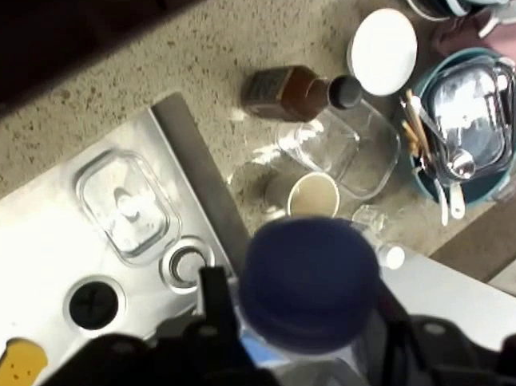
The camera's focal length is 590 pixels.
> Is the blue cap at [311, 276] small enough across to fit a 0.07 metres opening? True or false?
true
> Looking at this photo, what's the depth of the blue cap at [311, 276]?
140 millimetres, roughly.
